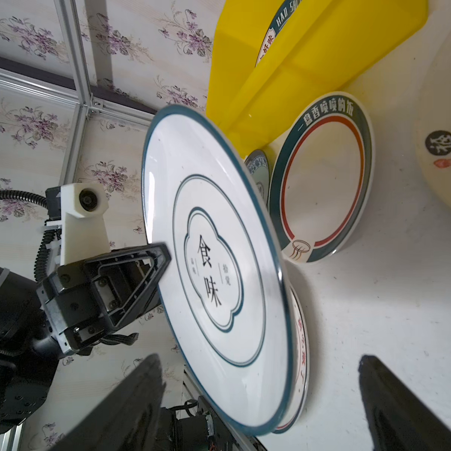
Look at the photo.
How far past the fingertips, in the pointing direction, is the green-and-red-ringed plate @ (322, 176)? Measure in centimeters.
21.8 cm
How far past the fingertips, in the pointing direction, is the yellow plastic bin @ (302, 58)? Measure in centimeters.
21.2 cm
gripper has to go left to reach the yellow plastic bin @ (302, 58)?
no
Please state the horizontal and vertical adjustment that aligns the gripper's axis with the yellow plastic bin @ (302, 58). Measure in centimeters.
right by 4.5 cm; up by 11.0 cm
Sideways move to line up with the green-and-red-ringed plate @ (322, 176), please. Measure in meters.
right by 0.076 m
